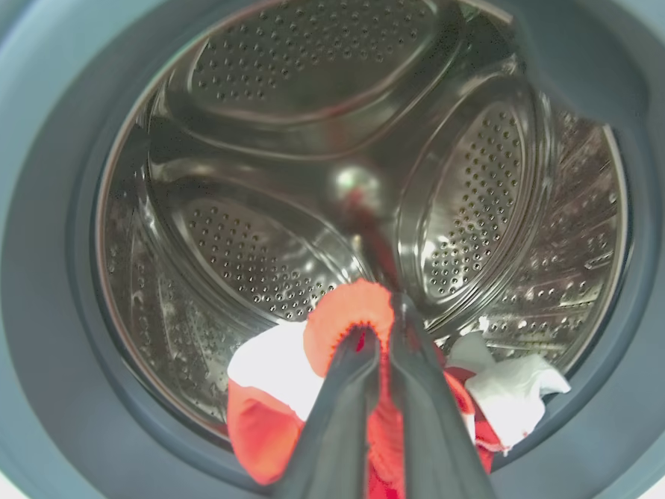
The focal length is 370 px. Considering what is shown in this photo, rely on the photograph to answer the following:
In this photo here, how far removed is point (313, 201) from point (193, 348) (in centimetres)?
23.1

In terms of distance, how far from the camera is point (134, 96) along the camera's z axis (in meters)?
0.157

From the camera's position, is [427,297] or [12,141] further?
[427,297]

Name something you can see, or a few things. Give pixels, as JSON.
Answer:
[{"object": "clothes", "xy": [256, 434]}]

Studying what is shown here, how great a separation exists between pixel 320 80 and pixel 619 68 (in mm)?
349

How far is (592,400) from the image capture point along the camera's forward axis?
0.201 m

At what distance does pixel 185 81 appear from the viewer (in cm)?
42.7

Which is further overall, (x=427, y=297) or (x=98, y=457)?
(x=427, y=297)

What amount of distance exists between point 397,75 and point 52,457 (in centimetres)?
42.3

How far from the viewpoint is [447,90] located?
414 millimetres

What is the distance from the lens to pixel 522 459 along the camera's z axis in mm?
218

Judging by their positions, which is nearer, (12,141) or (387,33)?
(12,141)

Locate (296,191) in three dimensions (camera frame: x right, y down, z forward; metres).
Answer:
(-0.043, -0.073, 0.480)

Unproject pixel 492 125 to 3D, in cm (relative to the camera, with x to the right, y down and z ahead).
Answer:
(19.7, -15.3, 43.0)

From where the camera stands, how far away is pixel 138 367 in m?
0.234

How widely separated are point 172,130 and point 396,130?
0.262m

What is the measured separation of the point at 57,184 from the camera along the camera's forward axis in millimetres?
137

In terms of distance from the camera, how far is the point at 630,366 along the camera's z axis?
179 millimetres
